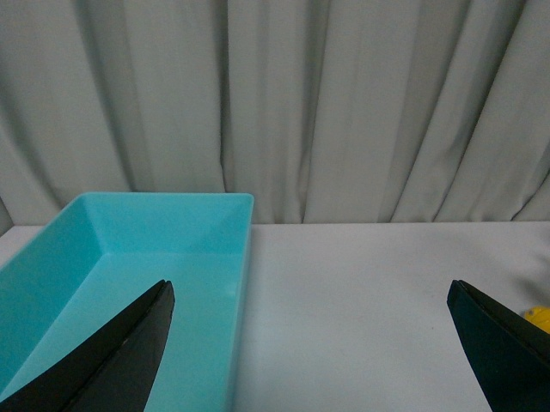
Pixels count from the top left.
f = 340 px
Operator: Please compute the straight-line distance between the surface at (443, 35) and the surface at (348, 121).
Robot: 6.3 in
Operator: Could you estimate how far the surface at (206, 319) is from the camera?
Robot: Approximately 16.2 in.
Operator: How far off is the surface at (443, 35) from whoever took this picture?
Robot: Somewhere near 17.3 in.
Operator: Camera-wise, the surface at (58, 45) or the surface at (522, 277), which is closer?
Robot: the surface at (58, 45)
